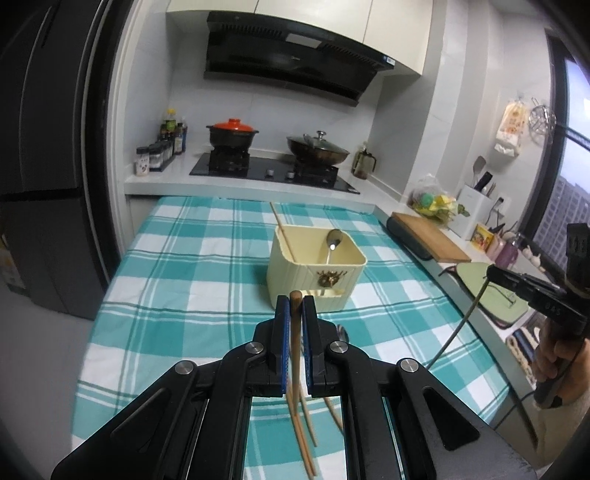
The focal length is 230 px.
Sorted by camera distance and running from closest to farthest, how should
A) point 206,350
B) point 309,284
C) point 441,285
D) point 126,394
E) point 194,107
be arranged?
point 126,394 < point 206,350 < point 309,284 < point 441,285 < point 194,107

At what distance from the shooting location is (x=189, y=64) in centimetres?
84.6

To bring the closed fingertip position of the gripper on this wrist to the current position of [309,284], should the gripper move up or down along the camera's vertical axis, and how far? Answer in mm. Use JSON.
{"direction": "down", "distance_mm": 32}

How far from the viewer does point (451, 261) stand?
603 mm

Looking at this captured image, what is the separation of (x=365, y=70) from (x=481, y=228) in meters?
0.984

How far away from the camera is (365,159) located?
1271mm

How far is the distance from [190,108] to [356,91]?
3.039ft

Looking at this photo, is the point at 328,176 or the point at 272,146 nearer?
the point at 328,176

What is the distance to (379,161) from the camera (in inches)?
48.18

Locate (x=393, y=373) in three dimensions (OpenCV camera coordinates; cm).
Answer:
(3.4, 4.3, 6.2)

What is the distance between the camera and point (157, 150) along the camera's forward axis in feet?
2.373

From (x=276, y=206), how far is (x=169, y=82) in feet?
3.020

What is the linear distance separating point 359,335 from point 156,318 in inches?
14.79

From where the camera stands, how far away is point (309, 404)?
10.64 inches

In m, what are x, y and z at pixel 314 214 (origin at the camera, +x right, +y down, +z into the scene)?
(0.079, -0.110, 0.829)

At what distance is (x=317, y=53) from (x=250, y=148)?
0.666 metres

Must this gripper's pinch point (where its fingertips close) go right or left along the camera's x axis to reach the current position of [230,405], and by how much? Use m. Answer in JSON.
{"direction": "left", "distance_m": 0.017}

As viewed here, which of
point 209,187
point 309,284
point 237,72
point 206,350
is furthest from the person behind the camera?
point 237,72

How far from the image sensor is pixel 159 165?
76.4cm

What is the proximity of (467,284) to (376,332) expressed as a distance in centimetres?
33.4

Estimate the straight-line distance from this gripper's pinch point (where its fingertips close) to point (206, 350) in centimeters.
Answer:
26.0

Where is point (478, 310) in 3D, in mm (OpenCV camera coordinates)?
(488, 174, 431)

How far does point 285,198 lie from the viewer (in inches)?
32.53

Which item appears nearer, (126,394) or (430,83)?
(126,394)

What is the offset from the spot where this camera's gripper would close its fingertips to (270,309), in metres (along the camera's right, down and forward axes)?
(-0.042, 0.087, 0.286)

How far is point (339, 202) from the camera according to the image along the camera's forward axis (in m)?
0.893
